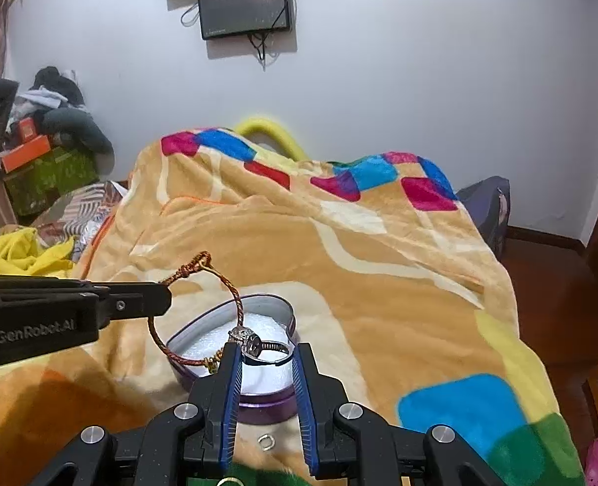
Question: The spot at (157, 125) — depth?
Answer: About 142.1 cm from the camera.

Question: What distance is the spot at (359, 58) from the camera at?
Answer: The camera is 116.2 cm from the spot at (359, 58).

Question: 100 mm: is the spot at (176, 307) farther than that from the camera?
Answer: yes

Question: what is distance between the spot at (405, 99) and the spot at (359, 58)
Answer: Roughly 27.3 cm in a straight line.

